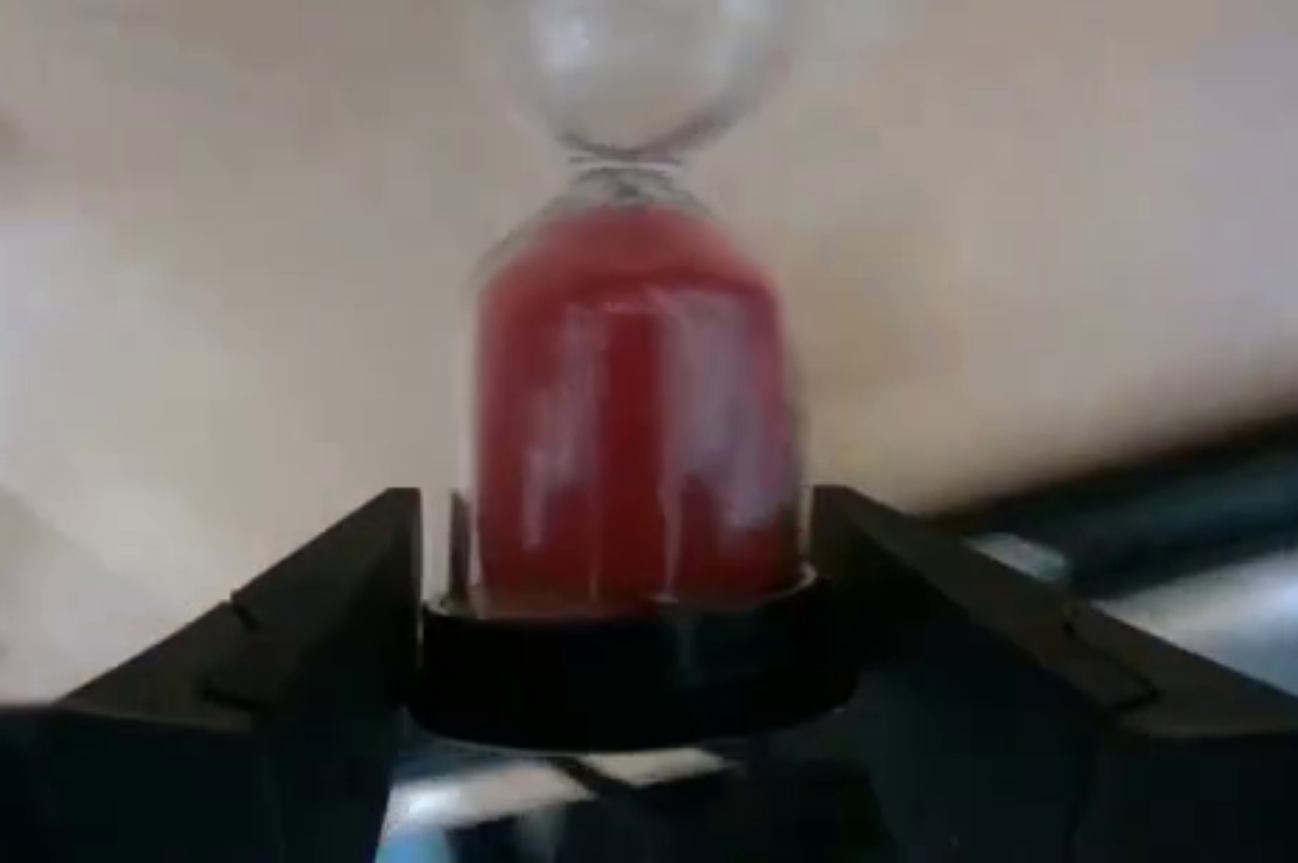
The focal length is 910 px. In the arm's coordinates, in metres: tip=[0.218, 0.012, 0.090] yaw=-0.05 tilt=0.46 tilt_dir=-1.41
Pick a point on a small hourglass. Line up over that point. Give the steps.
Small hourglass: pixel (626, 393)
Spot straight below the gripper: (533, 116)
Offset right in the image ~ -0.001 m
Offset up in the image ~ 0.028 m (as if seen from straight overhead; perspective puts the point's pixel below the landing spot)
Image right, in the arm's axes = (cos(yaw), sin(yaw)) = (cos(-0.05), sin(-0.05)) = (0.999, -0.050)
Image up, in the arm's axes = (-sin(yaw), cos(yaw)) = (0.050, 0.999)
Move = offset right * image right + offset up * image up = -0.001 * (0.999, -0.050) + 0.028 * (0.050, 0.999) = (0.000, 0.028) m
New position = tip + move = (0.218, 0.012) + (0.000, 0.028) = (0.218, 0.040) m
Length of the move = sqrt(0.000**2 + 0.028**2) = 0.028 m
Lined up before moving (within 0.02 m)? 0.028 >= 0.02, so no
